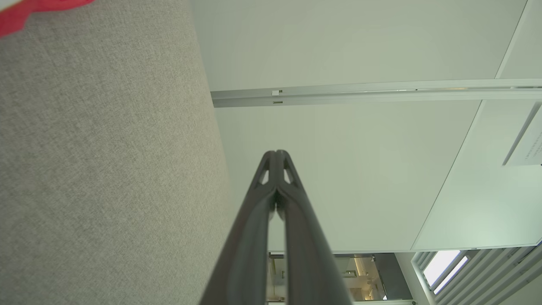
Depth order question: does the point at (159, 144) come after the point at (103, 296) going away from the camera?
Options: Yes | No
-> Yes
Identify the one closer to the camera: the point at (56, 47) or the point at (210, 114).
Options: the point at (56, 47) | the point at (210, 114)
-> the point at (56, 47)
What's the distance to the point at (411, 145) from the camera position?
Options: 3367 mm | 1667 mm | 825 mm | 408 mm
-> 825 mm
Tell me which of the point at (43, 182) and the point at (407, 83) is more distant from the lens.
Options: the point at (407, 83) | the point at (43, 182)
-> the point at (407, 83)
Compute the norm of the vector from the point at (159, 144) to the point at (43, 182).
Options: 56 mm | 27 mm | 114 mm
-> 114 mm
